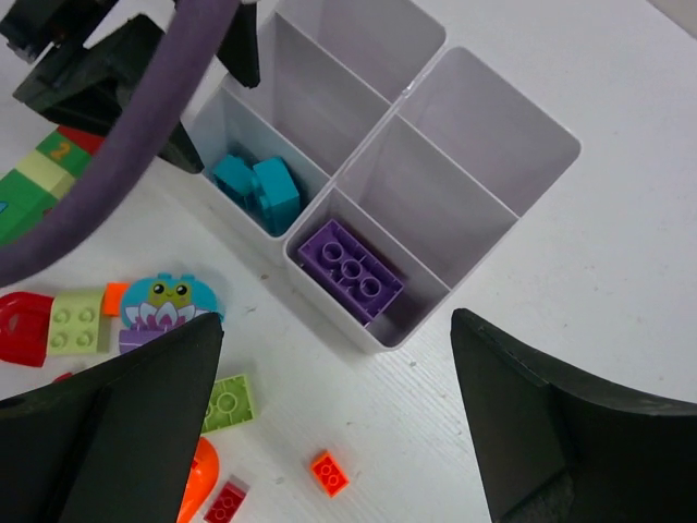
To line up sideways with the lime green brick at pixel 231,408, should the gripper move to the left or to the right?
left
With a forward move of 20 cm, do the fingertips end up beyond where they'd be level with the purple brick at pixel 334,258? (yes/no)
Yes.
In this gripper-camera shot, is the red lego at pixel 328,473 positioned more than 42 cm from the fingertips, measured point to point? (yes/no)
No.
